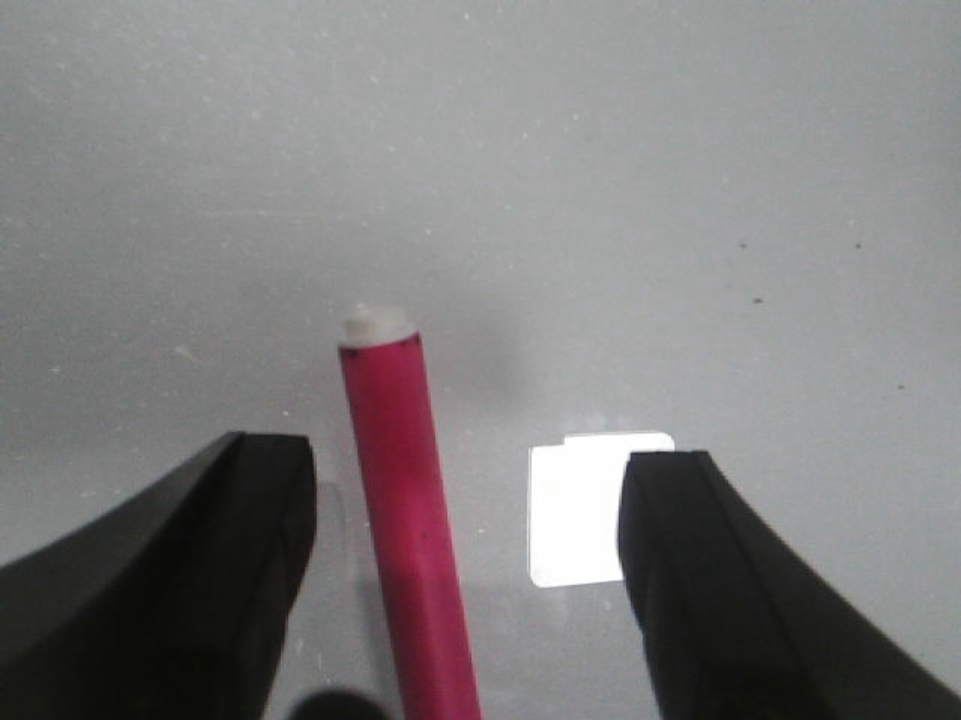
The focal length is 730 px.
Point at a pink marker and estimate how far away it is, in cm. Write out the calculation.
Position in the image: (382, 353)
Endpoints: (371, 521), (445, 510)
Size in pixels = sqrt((445 - 371)**2 + (521 - 510)**2) = 75 px
True size ~ 1.4 cm
Distance from the camera = focal length * true size / size in pixels = 730 * 1.4 / 75 = 13.6 cm
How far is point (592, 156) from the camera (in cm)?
15.4
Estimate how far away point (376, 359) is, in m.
0.14
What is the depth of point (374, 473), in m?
0.14
